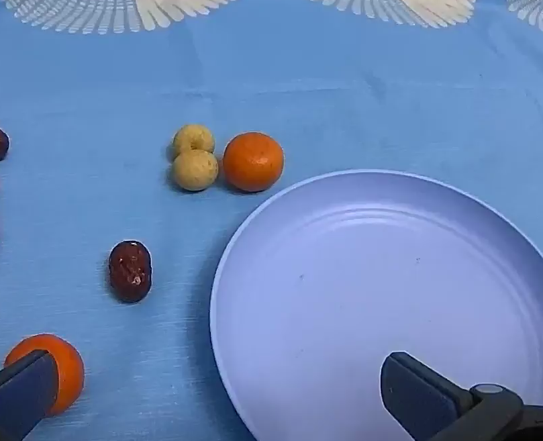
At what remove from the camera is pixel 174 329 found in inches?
9.62

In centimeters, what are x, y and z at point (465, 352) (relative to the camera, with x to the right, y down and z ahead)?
(10.6, 7.0, 25.0)

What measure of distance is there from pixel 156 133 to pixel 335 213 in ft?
0.460

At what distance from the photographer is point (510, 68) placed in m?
0.476

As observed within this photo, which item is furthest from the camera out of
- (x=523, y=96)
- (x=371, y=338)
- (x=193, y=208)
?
(x=523, y=96)

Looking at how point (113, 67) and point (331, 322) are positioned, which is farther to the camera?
point (113, 67)

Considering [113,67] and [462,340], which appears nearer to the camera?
[462,340]

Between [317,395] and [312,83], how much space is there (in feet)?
0.865

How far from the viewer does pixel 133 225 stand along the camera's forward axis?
0.947 feet

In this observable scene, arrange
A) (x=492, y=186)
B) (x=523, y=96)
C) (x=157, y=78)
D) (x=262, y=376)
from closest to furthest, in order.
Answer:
1. (x=262, y=376)
2. (x=492, y=186)
3. (x=157, y=78)
4. (x=523, y=96)

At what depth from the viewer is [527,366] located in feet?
0.803

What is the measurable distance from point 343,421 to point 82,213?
19.2 cm

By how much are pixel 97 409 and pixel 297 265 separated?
13.0cm

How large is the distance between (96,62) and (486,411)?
0.401 m

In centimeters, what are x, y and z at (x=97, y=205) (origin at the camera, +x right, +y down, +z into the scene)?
(-10.7, -1.0, 29.5)

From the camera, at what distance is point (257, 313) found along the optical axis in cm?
25.1

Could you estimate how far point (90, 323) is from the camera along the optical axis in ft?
0.788

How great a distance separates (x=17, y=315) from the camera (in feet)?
0.772

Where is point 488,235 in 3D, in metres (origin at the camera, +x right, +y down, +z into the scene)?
(0.136, 0.009, 0.290)

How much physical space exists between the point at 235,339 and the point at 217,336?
2.0 centimetres

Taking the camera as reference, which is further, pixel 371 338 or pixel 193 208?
pixel 193 208

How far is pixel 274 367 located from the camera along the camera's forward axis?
233 millimetres

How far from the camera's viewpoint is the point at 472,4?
22.46 inches
